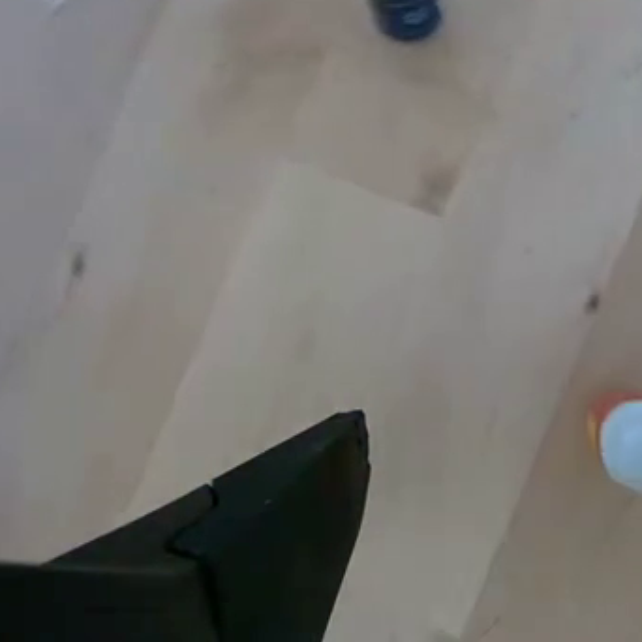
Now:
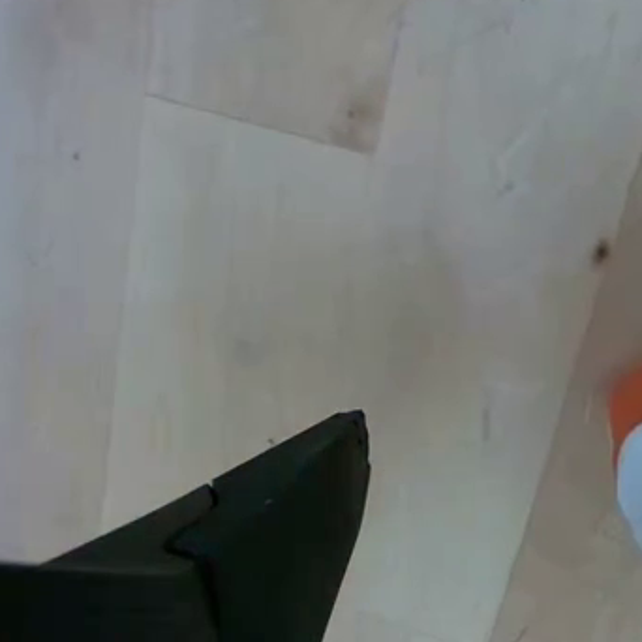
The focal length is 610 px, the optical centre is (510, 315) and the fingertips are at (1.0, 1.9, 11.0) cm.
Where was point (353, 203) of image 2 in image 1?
[418, 249]
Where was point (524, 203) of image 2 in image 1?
[541, 262]
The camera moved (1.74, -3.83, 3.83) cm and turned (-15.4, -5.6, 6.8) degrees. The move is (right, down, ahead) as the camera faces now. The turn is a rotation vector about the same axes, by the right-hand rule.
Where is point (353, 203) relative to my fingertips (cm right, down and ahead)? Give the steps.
Match in image 1: (418, 249)
Lens distortion: small
Corrected for the turn = (418, 249) rotated by (15.4, 5.6, -6.8) degrees = (457, 85)
Shift in y = 85 − 203 = -118 px
Pixels from centre = 85 − 315 = -230 px
Depth = (focal length × move down − pixels from centre × move ahead) / shift = (610 × (-3.83) − (-230) × 3.83) / (-118) = (-2336.3 − (-880.9)) / (-118) = -1455.4 / (-118) = 12.3 cm
Right of the camera = (x − centre x) × depth / focal length = (353 − 510) × 12.3 / 610 = -3.2 cm
Down from the camera = (y − centre y) × depth / focal length = (203 − 315) × 12.3 / 610 = -2.3 cm
From the fingertips = (right, down, depth) − fingertips = (-3.2, -2.3, 12.3) − (1.0, 1.9, 11.0) = (-4.2, -4.2, 1.3) cm
Between the fingers? no
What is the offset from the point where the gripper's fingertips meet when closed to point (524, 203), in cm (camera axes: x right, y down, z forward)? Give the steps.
Match in image 1: (541, 262)
Lens distortion: small
Corrected for the turn = (541, 262) rotated by (15.4, 5.6, -6.8) degrees = (588, 80)
Shift in y = 80 − 203 = -123 px
Pixels from centre = 80 − 315 = -235 px
Depth = (focal length × move down − pixels from centre × move ahead) / shift = (610 × (-3.83) − (-235) × 3.83) / (-123) = (-2336.3 − (-900.05)) / (-123) = -1436.25 / (-123) = 11.7 cm
Right of the camera = (x − centre x) × depth / focal length = (524 − 510) × 11.7 / 610 = 0.3 cm
Down from the camera = (y − centre y) × depth / focal length = (203 − 315) × 11.7 / 610 = -2.1 cm
From the fingertips = (right, down, depth) − fingertips = (0.3, -2.1, 11.7) − (1.0, 1.9, 11.0) = (-0.7, -4.0, 0.7) cm
Between the fingers? no
